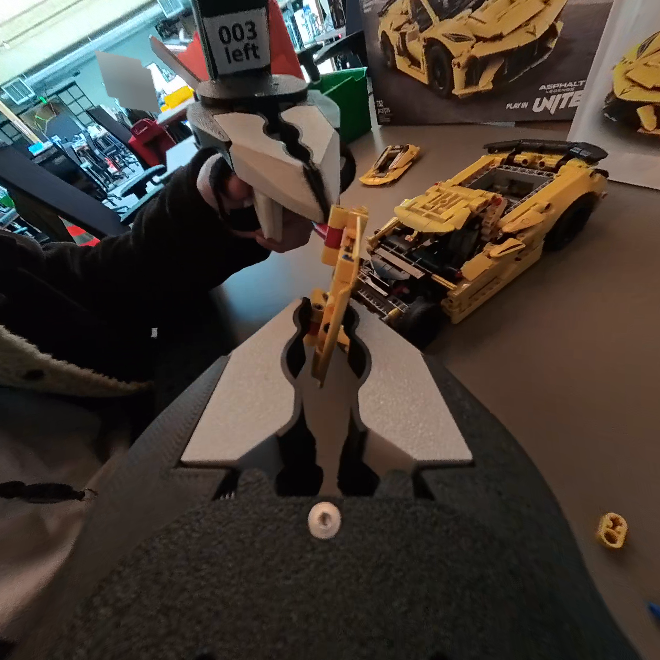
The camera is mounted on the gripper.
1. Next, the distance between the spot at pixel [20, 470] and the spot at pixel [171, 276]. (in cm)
22.3 centimeters
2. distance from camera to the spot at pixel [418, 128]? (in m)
0.529 meters
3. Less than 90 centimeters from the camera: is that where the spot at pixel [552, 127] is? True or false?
true
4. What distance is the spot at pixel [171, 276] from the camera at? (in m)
0.331 meters
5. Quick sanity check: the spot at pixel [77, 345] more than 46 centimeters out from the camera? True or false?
false
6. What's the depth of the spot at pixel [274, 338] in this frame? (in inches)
4.1 inches
